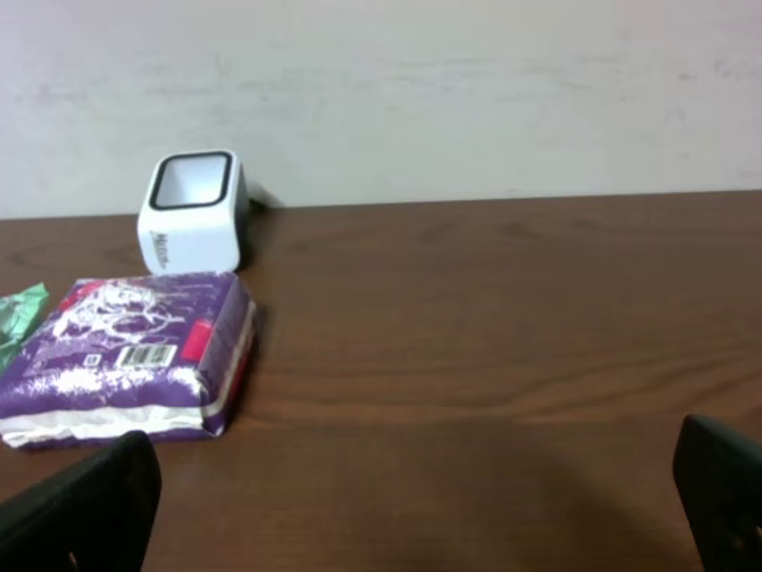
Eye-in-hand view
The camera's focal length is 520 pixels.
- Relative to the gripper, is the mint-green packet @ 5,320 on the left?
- Yes
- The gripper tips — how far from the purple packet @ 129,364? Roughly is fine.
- Approx. 26 cm
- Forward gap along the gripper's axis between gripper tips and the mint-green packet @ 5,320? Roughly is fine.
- Approx. 25 cm
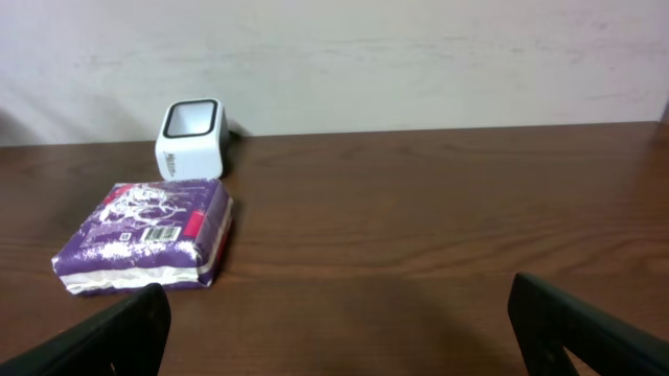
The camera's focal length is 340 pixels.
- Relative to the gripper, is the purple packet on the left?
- Yes
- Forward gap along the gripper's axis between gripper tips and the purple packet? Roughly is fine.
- Approx. 18 cm
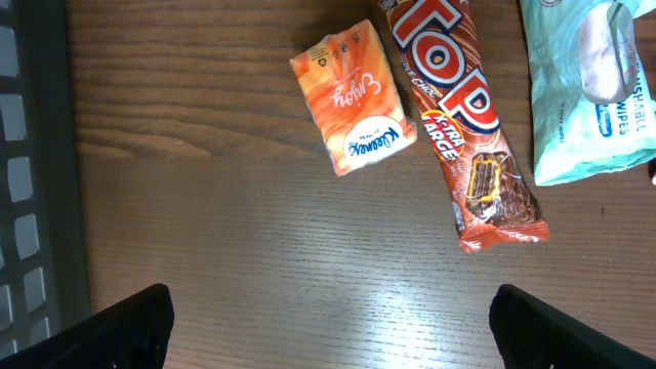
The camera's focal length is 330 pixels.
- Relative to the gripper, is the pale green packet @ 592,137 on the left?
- No
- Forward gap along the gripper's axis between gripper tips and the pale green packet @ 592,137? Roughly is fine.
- Approx. 9 cm
